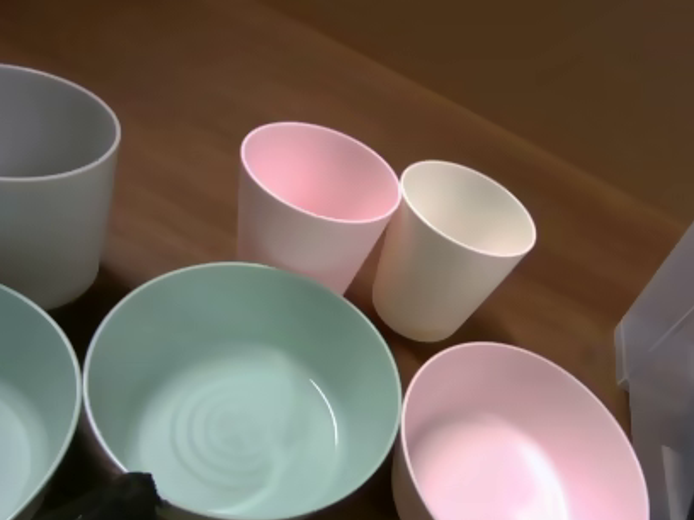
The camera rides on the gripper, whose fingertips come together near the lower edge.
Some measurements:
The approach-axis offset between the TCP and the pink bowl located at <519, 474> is fourteen centimetres.
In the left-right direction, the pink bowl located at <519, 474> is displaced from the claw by five centimetres right.
